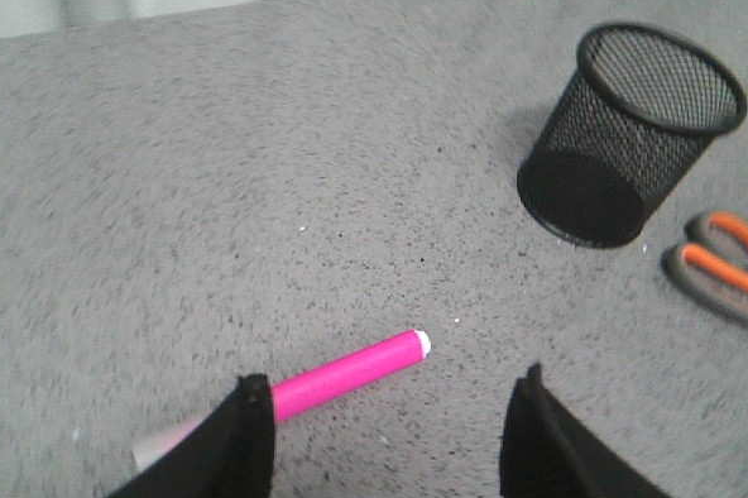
Is the fingertip distance to the scissors at <727, 267> shorter than 20 cm? True or false? False
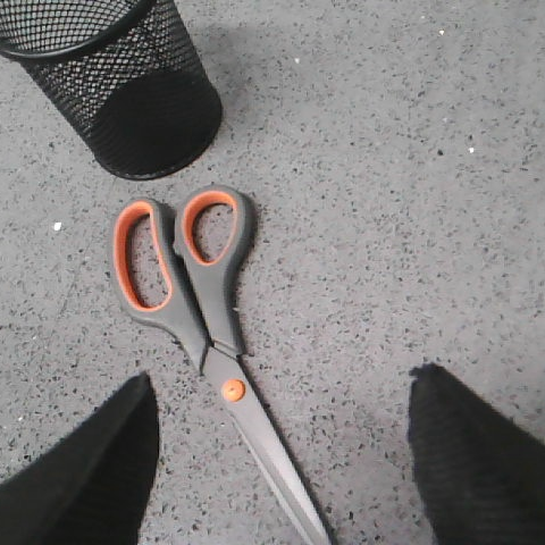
Is the fingertip distance to the scissors at <195, 311> shorter than 9 cm? True or false? False
